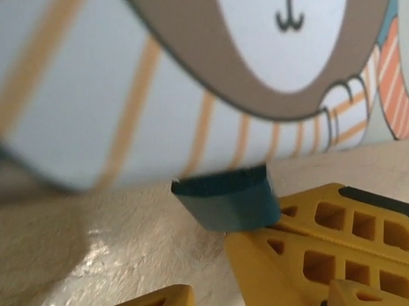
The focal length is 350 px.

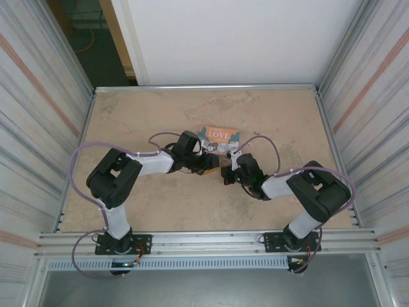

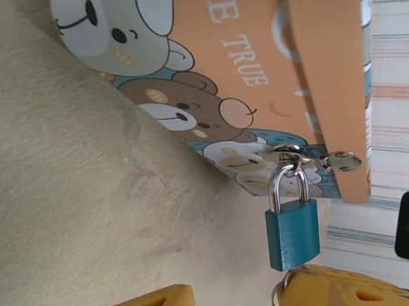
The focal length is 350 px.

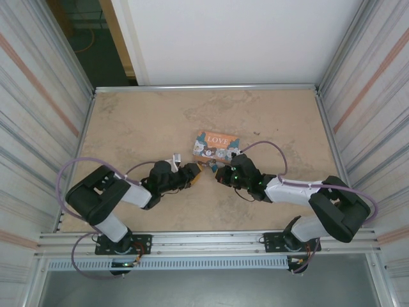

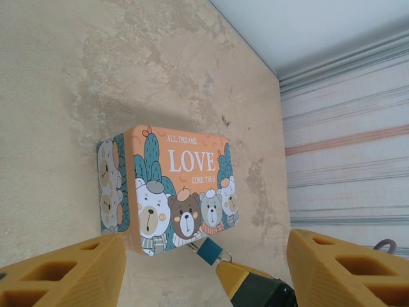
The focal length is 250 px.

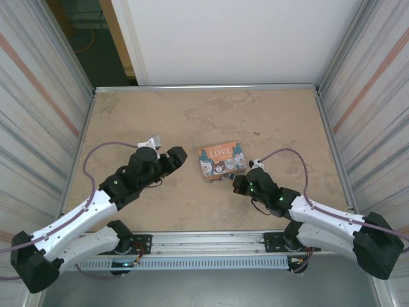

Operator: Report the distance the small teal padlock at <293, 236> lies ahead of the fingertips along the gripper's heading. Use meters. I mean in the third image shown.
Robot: 0.047
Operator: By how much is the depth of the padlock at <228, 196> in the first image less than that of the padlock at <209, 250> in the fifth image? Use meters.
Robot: 0.241
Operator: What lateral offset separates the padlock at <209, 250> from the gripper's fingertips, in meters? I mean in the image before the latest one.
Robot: right: 0.004
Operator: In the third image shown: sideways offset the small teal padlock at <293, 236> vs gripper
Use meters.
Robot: right: 0.012
